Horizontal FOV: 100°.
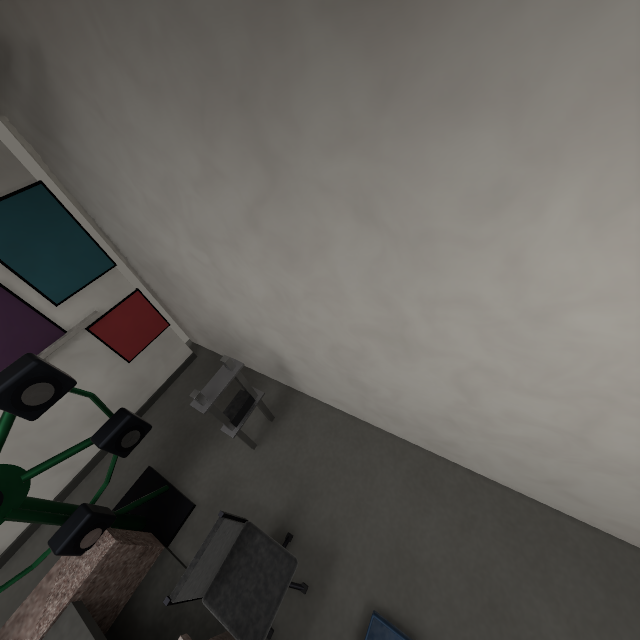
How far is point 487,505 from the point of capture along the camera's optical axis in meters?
2.701

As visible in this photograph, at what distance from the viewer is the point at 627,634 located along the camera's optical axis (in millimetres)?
2057

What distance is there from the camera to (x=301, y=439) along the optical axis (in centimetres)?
344.6

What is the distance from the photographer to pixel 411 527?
2689mm

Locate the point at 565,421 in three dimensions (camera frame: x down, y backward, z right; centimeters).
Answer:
(63.0, -167.0, 152.4)

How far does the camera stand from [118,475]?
3.545 m

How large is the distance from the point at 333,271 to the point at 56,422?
3.832m

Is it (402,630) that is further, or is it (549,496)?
(549,496)

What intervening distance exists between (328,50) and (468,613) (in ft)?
12.628

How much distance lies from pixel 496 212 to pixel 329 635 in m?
3.429

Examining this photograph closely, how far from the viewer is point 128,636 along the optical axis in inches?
97.56

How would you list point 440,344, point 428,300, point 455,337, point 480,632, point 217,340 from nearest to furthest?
point 428,300 → point 455,337 → point 440,344 → point 480,632 → point 217,340

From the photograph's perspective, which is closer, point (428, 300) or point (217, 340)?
point (428, 300)

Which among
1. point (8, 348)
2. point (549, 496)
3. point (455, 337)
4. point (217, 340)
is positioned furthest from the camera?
point (217, 340)

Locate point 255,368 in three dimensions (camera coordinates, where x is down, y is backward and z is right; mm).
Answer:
(755, -4186, -1004)

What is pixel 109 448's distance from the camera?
2214 millimetres

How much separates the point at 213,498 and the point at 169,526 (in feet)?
1.641

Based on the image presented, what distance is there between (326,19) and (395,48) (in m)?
0.253

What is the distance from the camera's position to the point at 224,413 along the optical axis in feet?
9.624

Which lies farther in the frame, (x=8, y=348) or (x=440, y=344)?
(x=8, y=348)

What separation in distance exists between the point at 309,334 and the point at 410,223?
1.483 m

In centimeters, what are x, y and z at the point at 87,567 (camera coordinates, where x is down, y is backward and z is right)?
(201.9, -219.5, -189.7)

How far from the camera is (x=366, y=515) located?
9.235 feet
